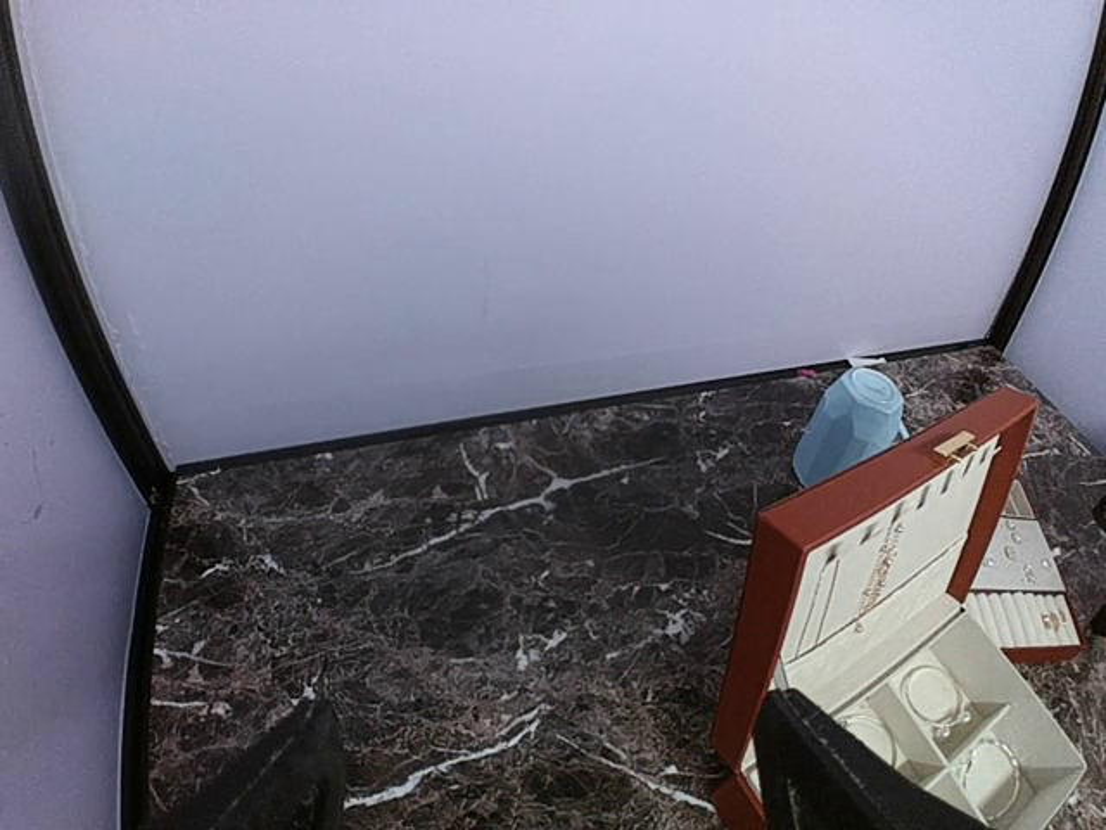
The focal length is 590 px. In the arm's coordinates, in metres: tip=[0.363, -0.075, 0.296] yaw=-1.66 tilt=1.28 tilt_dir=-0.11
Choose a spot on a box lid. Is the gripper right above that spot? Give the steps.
Box lid: at (873, 545)
Spot straight below the gripper: below the image
Gap right in the image ≈ 0.172 m
Gap up in the image ≈ 0.124 m
Image right, in the arm's axes = (cos(yaw), sin(yaw)) = (cos(-1.66), sin(-1.66)) = (-0.089, -0.996)
Image up, in the arm's axes = (-sin(yaw), cos(yaw)) = (0.996, -0.089)
Move = gap right × image right + gap up × image up = 0.172 × (-0.089, -0.996) + 0.124 × (0.996, -0.089) = (0.108, -0.182) m
New position = tip + move = (0.363, -0.075) + (0.108, -0.182) = (0.471, -0.257) m
Distance to move = √(0.108² + (-0.182)²) = 0.212 m
Lined up (within 0.02 m)? 0.212 ≥ 0.02, so no
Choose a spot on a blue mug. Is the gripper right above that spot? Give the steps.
Blue mug: at (854, 424)
Spot straight below the gripper: below the image
Gap right in the image ≈ 0.271 m
Gap up in the image ≈ 0.305 m
Image right, in the arm's axes = (cos(yaw), sin(yaw)) = (cos(-1.66), sin(-1.66)) = (-0.089, -0.996)
Image up, in the arm's axes = (-sin(yaw), cos(yaw)) = (0.996, -0.089)
Move = gap right × image right + gap up × image up = 0.271 × (-0.089, -0.996) + 0.305 × (0.996, -0.089) = (0.280, -0.297) m
New position = tip + move = (0.363, -0.075) + (0.280, -0.297) = (0.643, -0.372) m
Distance to move = √(0.280² + (-0.297)²) = 0.408 m
Lined up (within 0.02 m)? 0.408 ≥ 0.02, so no
